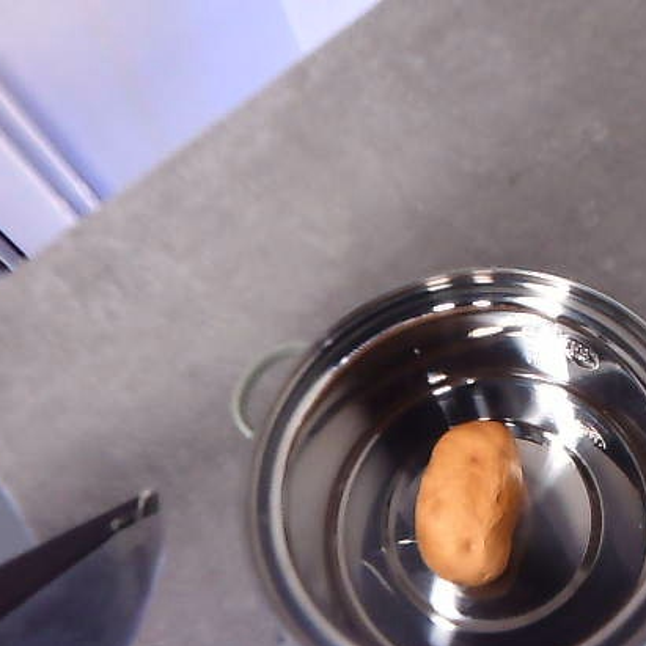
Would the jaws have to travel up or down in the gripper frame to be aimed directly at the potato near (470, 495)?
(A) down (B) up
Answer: A
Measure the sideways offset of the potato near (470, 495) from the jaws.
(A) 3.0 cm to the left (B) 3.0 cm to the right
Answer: B
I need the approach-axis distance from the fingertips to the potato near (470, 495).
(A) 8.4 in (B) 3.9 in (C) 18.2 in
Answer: A
